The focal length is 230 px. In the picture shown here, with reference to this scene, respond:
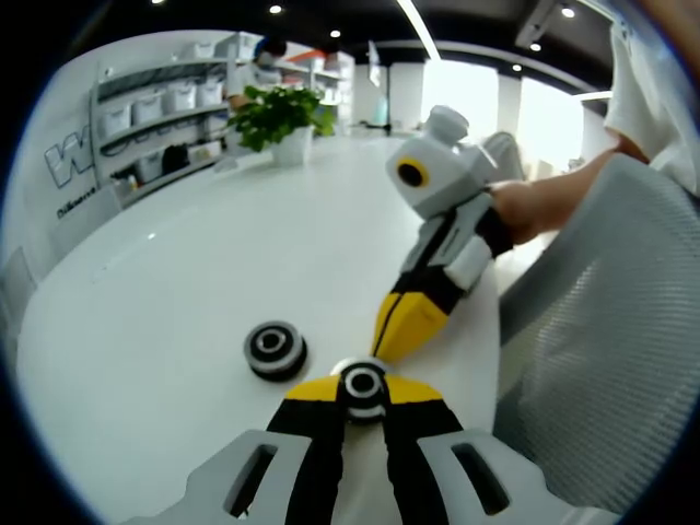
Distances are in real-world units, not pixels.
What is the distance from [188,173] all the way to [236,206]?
2303mm

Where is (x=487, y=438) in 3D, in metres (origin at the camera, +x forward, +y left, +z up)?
(0.048, -0.039, -0.052)

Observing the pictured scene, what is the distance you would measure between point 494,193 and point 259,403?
240 mm

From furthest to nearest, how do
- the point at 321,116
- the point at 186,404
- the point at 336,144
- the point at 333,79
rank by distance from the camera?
the point at 333,79
the point at 336,144
the point at 321,116
the point at 186,404

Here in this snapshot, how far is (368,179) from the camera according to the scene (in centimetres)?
52.3

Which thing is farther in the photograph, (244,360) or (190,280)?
(190,280)

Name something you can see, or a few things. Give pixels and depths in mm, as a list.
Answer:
- potted plant (278, 109): 556 mm

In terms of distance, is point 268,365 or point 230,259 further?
point 230,259

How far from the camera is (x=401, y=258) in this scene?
25.6 centimetres

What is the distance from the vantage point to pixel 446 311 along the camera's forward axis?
133 mm

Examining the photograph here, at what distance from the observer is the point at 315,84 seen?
9.224 ft

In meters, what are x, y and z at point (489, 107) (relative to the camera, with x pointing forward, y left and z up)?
(3.405, -2.754, 3.346)

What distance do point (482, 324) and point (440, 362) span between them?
0.192 feet

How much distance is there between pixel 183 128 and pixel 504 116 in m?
5.547

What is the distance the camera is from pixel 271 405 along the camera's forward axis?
123mm

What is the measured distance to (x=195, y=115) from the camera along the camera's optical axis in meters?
1.500

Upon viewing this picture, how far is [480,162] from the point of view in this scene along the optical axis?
5.60 inches

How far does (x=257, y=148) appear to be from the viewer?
62.8cm
